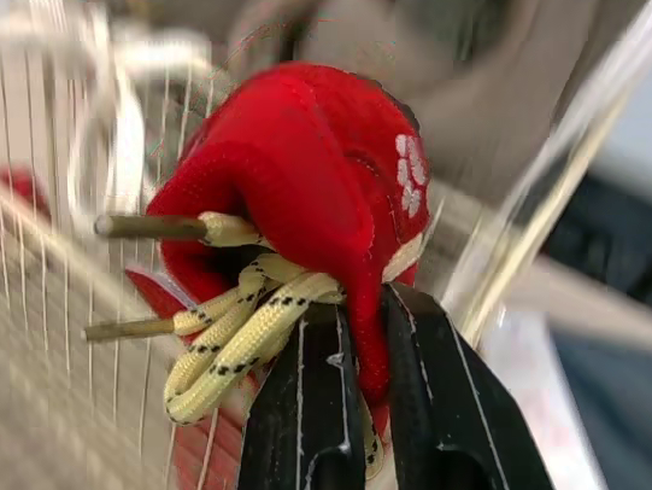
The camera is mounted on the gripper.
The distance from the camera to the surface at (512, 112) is 13 cm.
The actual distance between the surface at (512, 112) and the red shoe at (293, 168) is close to 8 cm.
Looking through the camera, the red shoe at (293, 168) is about 8 cm away.
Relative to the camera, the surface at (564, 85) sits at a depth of 13 cm.
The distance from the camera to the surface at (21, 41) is 18 cm.
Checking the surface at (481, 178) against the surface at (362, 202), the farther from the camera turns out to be the surface at (481, 178).
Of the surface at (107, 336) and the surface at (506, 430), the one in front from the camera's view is the surface at (506, 430).
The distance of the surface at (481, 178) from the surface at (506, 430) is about 9 cm.
